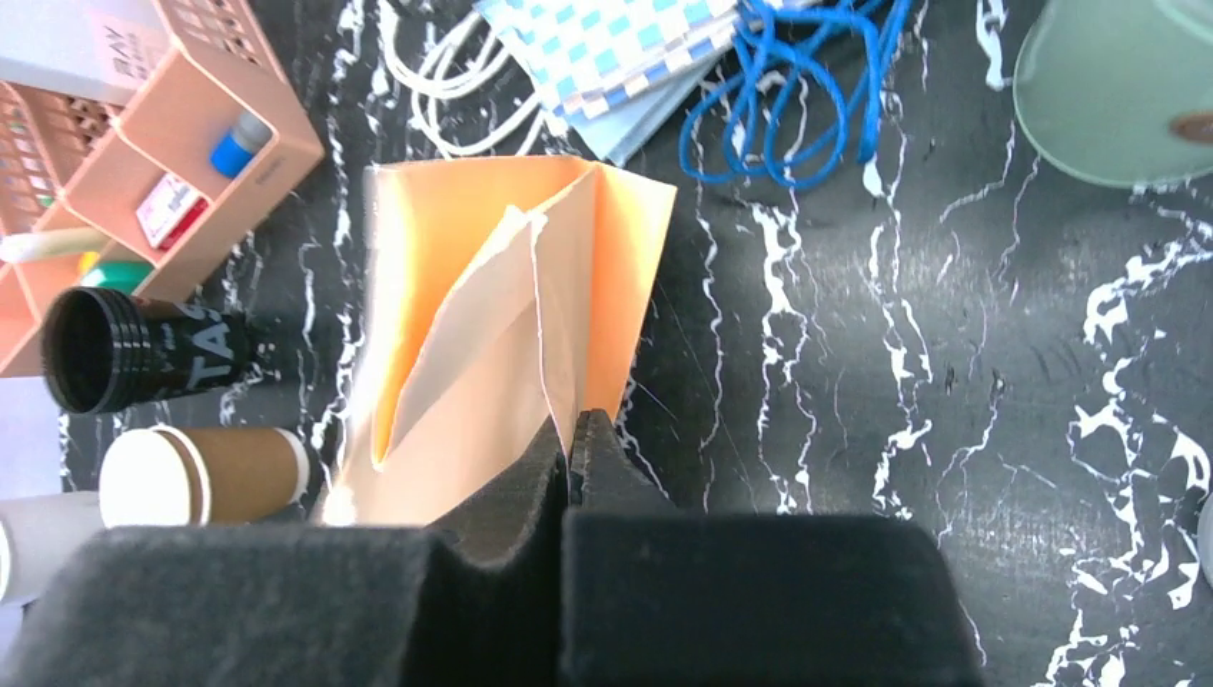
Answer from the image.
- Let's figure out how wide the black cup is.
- 69 millimeters.
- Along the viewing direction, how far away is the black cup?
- 410 millimeters.
